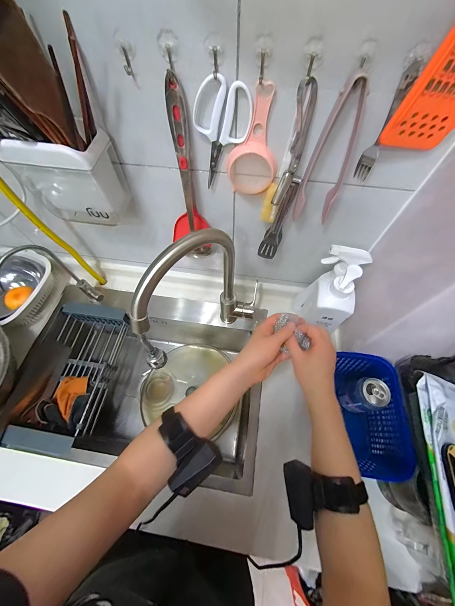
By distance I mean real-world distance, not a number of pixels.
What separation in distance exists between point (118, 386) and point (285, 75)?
2.868 ft

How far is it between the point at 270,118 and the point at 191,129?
120 mm

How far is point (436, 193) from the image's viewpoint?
0.354 metres

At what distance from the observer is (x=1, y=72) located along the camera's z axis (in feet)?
0.772

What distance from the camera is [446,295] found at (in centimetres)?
31.4

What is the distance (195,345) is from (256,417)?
339 millimetres

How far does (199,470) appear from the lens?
0.292m

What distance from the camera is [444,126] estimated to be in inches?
11.87

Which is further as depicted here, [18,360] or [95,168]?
[18,360]

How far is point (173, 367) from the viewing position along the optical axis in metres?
0.803

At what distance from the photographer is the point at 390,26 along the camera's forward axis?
0.849ft

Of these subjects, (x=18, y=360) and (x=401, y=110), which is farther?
(x=18, y=360)

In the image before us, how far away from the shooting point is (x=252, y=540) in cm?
46.2

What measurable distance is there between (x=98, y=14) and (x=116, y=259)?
0.540 metres

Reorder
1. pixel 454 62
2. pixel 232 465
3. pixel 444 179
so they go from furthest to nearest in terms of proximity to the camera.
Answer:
pixel 232 465 > pixel 444 179 > pixel 454 62

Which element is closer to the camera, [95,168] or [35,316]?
[95,168]

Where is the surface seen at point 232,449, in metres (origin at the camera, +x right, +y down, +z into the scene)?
(0.013, 0.424, 0.681)

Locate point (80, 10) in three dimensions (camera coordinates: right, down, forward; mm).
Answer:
(-170, -338, 272)

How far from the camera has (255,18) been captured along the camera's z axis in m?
0.261

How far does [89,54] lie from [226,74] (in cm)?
17.9

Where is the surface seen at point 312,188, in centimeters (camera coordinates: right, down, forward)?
(15.3, -20.5, 42.0)

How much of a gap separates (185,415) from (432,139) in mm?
506

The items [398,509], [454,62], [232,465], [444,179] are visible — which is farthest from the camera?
[232,465]
